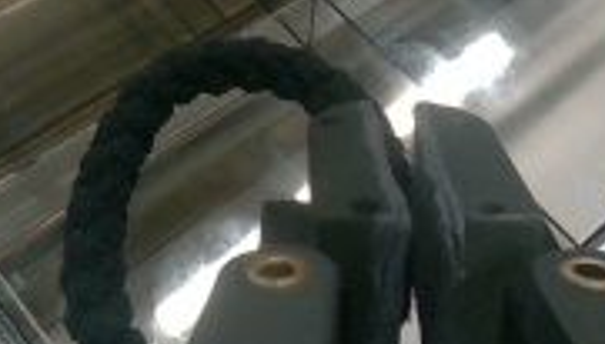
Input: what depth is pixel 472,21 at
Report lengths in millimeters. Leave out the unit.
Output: 245
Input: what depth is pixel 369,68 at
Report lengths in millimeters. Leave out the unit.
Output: 234
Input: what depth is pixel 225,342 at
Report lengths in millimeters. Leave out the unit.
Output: 69
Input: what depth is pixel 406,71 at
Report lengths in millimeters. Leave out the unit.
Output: 233
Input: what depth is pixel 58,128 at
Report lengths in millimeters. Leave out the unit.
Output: 218
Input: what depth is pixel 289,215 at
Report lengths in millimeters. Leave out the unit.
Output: 94
